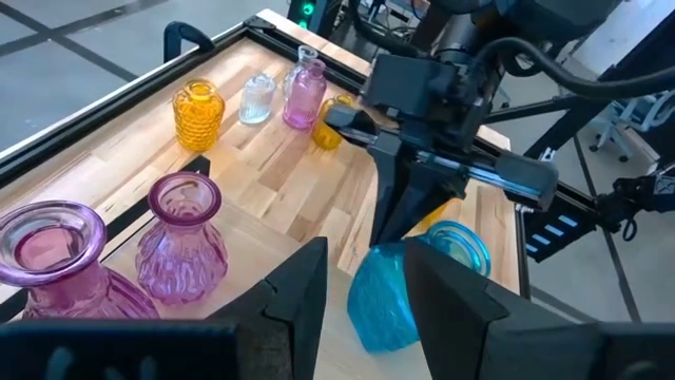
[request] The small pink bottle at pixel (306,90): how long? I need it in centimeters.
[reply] About 13.1 cm
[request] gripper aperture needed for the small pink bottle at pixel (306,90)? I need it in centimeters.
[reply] About 5.7 cm
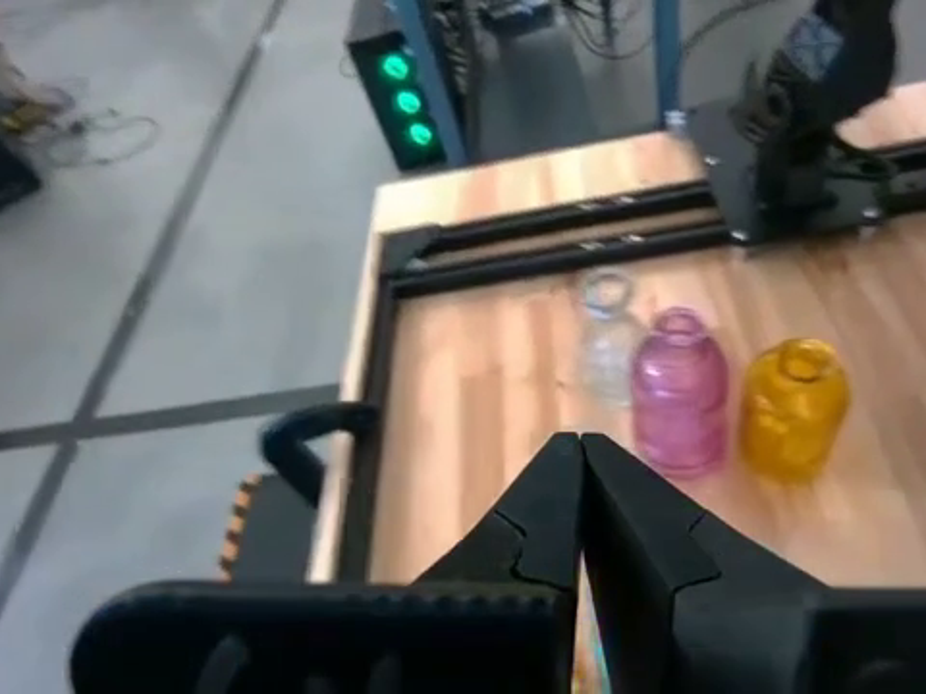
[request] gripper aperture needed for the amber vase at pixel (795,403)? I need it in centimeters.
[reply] About 5.8 cm
